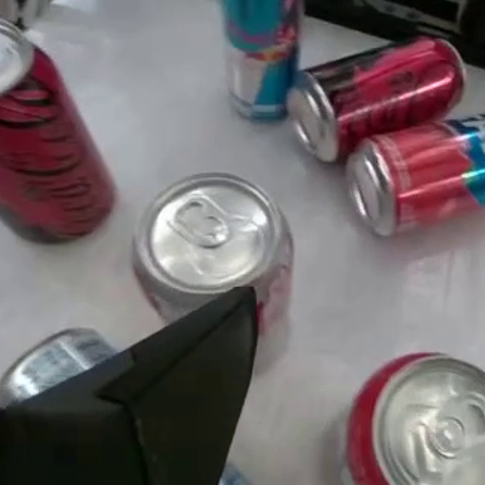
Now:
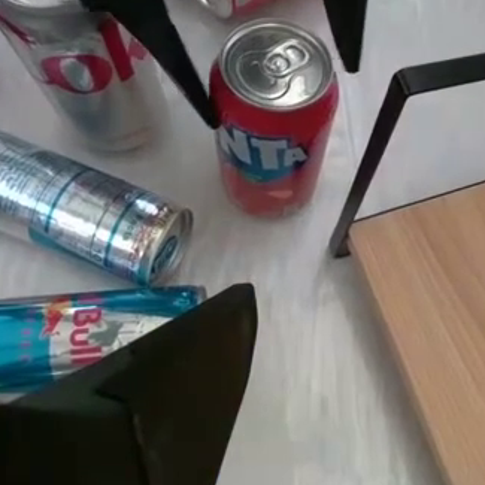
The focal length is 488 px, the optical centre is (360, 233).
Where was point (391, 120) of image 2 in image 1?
out of view
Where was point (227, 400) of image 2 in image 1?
on the gripper
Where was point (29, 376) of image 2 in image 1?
out of view
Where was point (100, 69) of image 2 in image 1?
hidden
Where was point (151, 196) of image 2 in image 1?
out of view
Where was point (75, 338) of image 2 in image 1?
out of view
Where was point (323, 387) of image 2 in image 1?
out of view
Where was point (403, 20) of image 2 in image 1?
out of view
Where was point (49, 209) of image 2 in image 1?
hidden
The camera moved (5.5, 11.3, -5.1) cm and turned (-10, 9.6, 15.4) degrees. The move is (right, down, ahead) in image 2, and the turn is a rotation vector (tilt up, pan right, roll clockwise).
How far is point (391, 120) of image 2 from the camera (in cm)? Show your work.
Match in image 1: out of view, so can't triangulate
Depth by eye ≈ 18.4 cm
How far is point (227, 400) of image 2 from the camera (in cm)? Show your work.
Match in image 1: it moves with the camera, so can't triangulate
Depth by eye ≈ 8.8 cm
